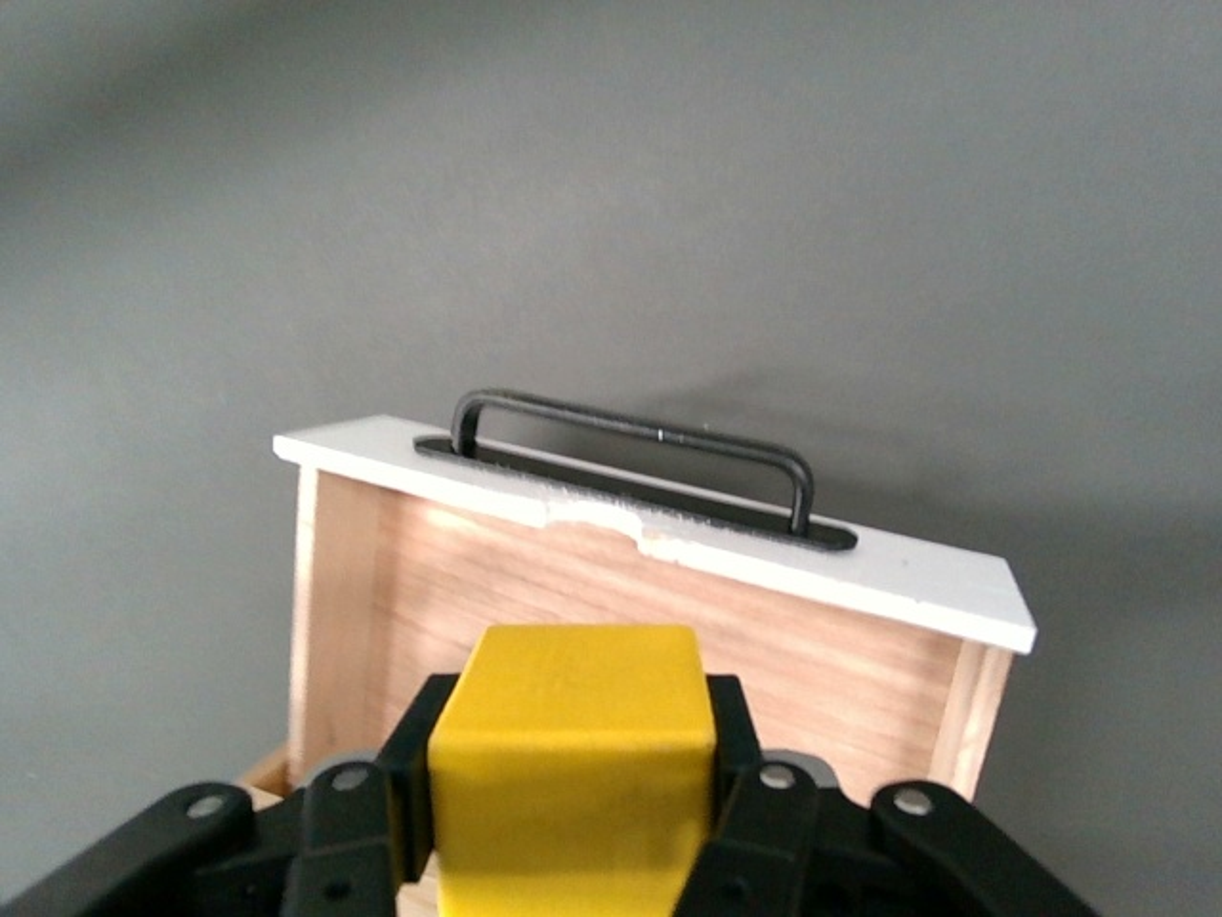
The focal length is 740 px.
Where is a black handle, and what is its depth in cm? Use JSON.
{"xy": [472, 402], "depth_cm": 33.7}
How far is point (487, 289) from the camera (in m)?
0.46
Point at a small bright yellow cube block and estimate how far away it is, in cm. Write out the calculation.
Pixel: (575, 736)
Endpoints: (430, 770), (711, 770)
Size in pixels = 711 - 430 = 281 px
True size ≈ 4.8 cm
Distance from the camera = focal length · true size / size in pixels = 740 · 4.8 / 281 = 12.6 cm
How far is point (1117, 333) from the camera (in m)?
0.36
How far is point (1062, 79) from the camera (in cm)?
34.2
